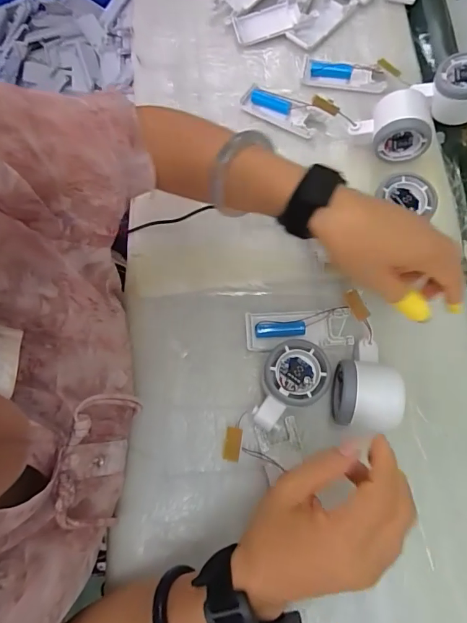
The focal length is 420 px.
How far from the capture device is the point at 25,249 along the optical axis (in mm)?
256

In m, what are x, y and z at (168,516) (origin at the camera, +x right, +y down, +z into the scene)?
(-0.059, 0.187, 0.379)

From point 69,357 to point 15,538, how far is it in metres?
0.119

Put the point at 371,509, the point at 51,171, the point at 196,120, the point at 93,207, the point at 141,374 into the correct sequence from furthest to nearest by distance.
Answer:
the point at 141,374 > the point at 196,120 > the point at 93,207 > the point at 51,171 > the point at 371,509

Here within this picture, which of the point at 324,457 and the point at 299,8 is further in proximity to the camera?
the point at 299,8

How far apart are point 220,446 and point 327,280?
19.8 cm

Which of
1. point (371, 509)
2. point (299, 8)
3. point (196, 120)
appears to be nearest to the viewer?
point (371, 509)

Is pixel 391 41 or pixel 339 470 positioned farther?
pixel 391 41

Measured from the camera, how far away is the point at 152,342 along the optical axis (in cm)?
42.0

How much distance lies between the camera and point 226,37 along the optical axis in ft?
1.784

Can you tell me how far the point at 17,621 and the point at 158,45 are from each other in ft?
2.018

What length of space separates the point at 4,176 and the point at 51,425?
16.1 cm

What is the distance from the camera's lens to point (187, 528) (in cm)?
37.4

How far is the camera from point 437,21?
545mm

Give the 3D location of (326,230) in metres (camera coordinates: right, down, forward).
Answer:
(0.070, -0.060, 0.310)

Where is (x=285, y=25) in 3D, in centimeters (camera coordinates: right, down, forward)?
(6.6, -36.7, 53.2)

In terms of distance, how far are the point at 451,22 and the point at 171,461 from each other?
64.7 cm

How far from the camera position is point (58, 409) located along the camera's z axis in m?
0.286

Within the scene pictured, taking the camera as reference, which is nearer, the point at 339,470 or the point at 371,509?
the point at 371,509

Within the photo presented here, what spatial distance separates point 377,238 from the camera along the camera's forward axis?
30.3 centimetres

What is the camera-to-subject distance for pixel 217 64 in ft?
1.755

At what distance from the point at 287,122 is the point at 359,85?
0.346 ft

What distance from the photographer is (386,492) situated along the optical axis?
25.6 cm
